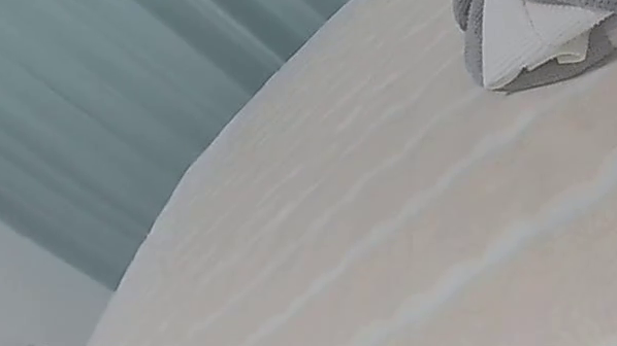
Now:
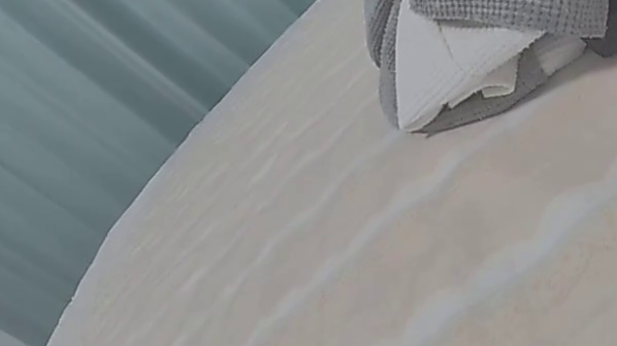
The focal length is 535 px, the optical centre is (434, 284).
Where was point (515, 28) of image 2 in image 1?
[588, 7]
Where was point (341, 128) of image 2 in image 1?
[426, 83]
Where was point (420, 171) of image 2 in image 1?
[499, 124]
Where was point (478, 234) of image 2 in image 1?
[548, 177]
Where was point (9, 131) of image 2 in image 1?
[89, 76]
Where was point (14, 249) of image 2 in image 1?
[90, 189]
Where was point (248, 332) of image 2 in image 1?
[340, 257]
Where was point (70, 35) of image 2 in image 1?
out of view
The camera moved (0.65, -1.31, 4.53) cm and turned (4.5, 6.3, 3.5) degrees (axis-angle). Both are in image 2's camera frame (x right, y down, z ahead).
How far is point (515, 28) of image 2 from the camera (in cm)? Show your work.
Match in image 1: (588, 7)
Lens distortion: too large to triangulate
Depth ~ 18.7 cm
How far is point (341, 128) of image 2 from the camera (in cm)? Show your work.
Match in image 1: (426, 83)
Lens distortion: too large to triangulate
Depth ~ 38.2 cm
